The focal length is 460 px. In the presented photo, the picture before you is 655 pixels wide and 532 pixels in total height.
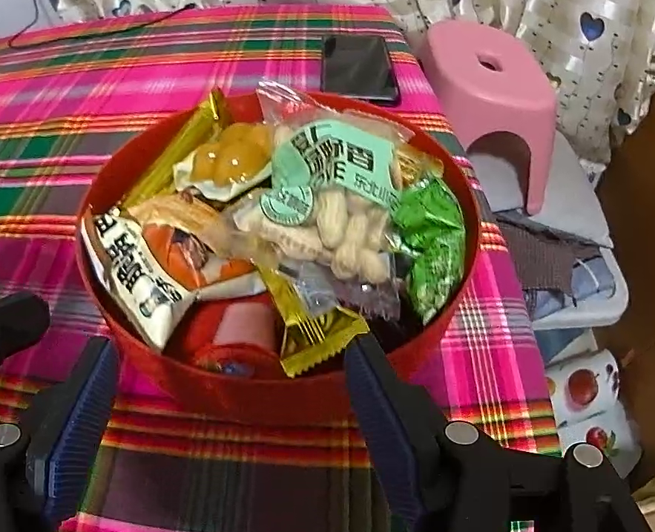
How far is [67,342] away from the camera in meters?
0.226

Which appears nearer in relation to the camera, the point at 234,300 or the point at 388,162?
the point at 388,162

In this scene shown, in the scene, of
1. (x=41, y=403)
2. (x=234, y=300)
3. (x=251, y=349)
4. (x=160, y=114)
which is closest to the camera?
(x=41, y=403)

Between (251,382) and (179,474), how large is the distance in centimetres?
6.8

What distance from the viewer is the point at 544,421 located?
0.214m

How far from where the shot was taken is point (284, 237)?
0.613ft

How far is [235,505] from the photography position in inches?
7.10

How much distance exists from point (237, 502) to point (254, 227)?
0.404ft

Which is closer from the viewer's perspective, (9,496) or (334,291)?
(9,496)

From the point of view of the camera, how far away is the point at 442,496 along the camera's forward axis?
0.073 meters

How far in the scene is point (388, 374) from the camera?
104mm

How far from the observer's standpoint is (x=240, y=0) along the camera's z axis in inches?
25.42

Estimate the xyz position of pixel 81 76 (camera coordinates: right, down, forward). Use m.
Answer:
(-0.281, -0.222, 0.443)

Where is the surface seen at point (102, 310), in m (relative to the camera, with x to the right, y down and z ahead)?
(-0.095, 0.021, 0.178)

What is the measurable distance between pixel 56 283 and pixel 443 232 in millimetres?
229

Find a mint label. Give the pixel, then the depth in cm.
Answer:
[354,161], 18.5 cm

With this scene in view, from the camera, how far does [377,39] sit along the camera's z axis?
49.1cm

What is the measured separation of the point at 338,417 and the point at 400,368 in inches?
1.62
